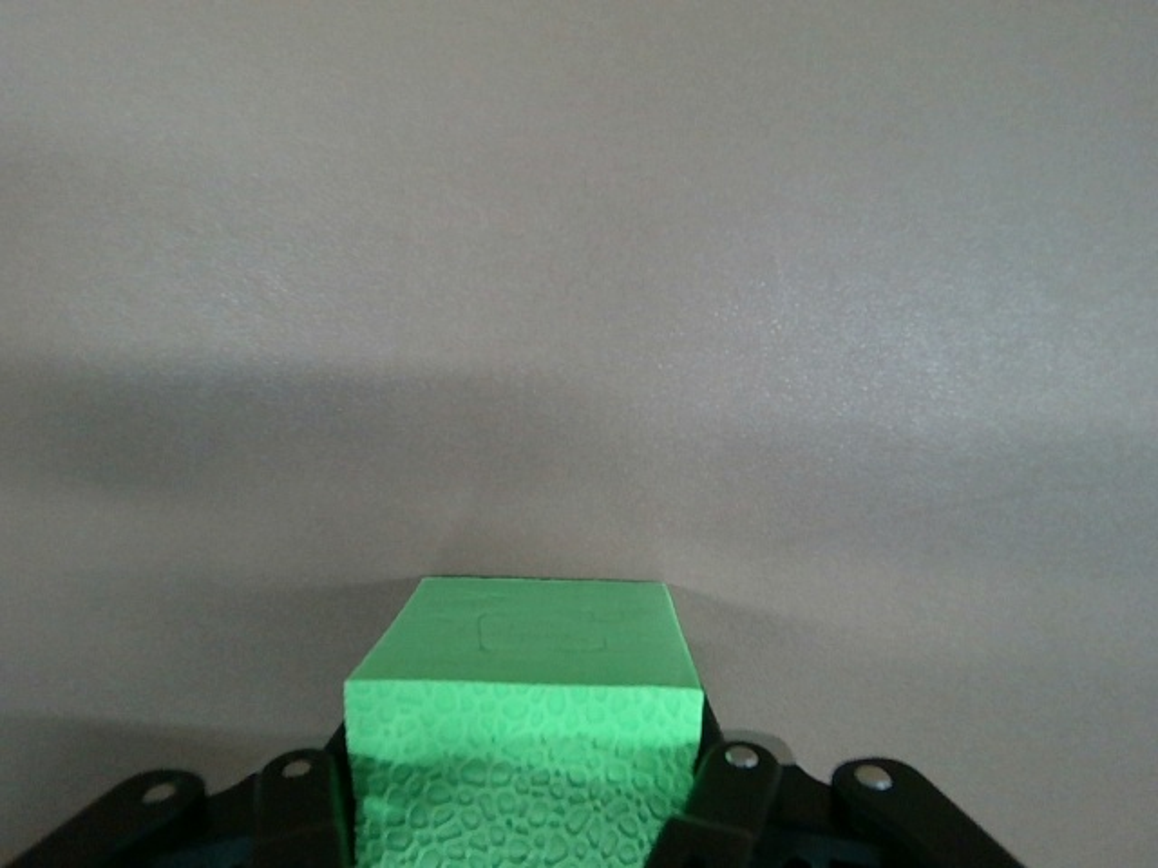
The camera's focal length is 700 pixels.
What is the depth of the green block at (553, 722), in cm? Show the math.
Real span ≈ 5.7 cm
Edge pixels: (346, 722), (699, 722)
Span in the image = 699 - 346 = 353 px
Distance = focal length · real span / span in the image = 700 · 5.7 / 353 = 11.3 cm
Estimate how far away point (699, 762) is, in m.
0.118
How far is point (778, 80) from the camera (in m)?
0.166
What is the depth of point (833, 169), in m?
0.167
